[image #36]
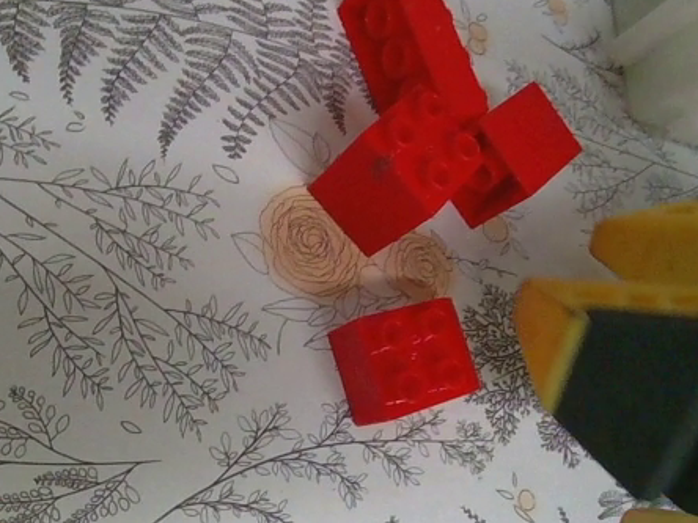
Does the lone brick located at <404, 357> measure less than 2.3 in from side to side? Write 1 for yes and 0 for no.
1
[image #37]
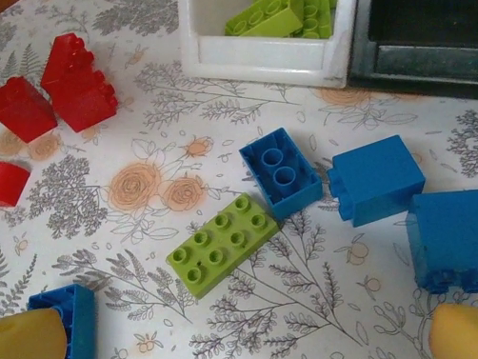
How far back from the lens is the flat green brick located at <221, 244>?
9 in.
